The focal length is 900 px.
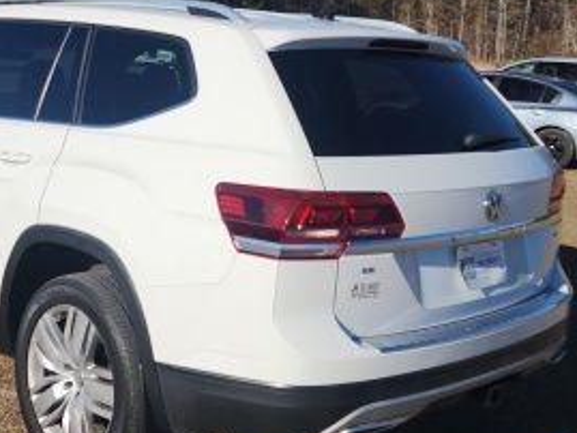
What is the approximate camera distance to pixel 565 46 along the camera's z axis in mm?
59232

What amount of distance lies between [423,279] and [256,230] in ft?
2.07

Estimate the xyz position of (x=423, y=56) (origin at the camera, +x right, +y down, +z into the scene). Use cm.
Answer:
(54, -64, 359)

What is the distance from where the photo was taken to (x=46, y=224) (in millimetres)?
3304

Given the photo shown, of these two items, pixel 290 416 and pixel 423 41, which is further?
pixel 423 41

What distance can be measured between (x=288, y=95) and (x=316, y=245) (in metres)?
0.54

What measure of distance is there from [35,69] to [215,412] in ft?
5.54

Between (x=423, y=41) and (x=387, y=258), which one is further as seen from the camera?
(x=423, y=41)

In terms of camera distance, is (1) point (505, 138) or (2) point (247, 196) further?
(1) point (505, 138)

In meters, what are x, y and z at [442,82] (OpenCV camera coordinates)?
(0.61, -0.53, 3.56)

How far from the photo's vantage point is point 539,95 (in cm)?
1402

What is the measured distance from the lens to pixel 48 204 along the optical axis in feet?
10.9

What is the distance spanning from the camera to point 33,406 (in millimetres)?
3468

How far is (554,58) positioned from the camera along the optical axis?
1823 cm

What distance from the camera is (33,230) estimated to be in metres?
3.35

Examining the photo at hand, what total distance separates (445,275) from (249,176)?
2.59 feet

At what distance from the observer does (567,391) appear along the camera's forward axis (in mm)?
4744

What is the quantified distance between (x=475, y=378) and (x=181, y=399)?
104cm

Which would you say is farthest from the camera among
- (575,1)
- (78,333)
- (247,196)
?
(575,1)

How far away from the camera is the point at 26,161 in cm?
345

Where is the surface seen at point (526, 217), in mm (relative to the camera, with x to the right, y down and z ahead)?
(903, 1, 3474)

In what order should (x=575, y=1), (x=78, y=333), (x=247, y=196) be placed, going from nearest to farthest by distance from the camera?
(x=247, y=196) < (x=78, y=333) < (x=575, y=1)

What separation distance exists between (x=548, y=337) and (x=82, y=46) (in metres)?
2.19
